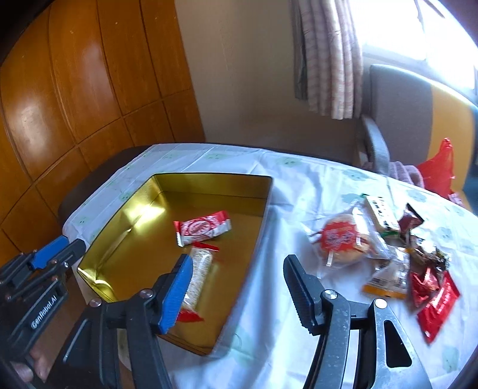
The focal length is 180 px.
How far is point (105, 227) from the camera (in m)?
0.282
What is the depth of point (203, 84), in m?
1.391
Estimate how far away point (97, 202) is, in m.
0.473
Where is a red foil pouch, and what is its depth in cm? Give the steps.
Pixel: (206, 227)
Opposite edges: (176, 234), (230, 222)
Size in the image = sqrt((230 - 176)^2 + (234 - 222)^2) = 55 px
True size ≈ 9.1 cm
Depth = focal length * true size / size in the image = 180 * 9.1 / 55 = 29.8 cm
